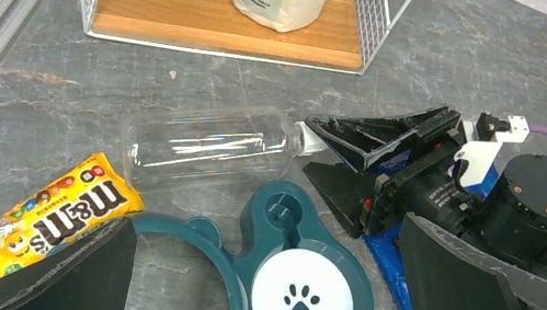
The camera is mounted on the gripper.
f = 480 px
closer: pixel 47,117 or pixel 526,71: pixel 47,117
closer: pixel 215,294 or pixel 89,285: pixel 89,285
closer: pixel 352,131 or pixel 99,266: pixel 99,266
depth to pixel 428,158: 38.6 cm
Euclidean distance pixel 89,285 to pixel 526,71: 65.2 cm
